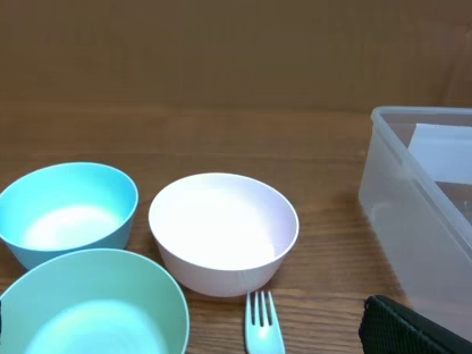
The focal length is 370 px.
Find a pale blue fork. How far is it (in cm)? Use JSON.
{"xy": [264, 339], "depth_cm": 24.6}
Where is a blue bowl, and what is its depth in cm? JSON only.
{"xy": [62, 211], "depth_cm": 36.0}
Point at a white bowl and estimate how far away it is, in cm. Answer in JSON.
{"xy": [224, 220], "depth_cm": 34.4}
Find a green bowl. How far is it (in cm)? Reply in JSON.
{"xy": [95, 318], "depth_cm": 26.3}
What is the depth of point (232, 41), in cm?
53.9
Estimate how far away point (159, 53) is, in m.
0.555
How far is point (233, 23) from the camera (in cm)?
52.5
